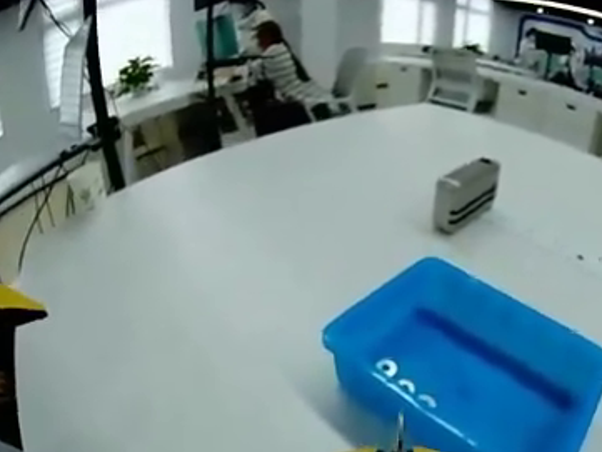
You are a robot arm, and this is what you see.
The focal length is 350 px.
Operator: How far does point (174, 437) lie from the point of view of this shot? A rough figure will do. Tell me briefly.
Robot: I'd say 8 inches.
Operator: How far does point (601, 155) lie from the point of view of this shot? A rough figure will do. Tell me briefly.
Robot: I'd say 83 inches.
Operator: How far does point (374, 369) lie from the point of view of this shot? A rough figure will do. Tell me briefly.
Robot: I'd say 7 inches.
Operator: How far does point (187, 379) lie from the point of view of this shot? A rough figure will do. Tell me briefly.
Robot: I'd say 10 inches.
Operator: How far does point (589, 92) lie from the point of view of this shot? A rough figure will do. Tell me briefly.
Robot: I'd say 143 inches.
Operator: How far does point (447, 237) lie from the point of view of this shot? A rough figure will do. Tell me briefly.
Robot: I'd say 15 inches.
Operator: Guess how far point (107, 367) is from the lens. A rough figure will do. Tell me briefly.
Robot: Approximately 11 inches.
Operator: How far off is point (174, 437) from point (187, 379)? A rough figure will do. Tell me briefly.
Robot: Roughly 2 inches.
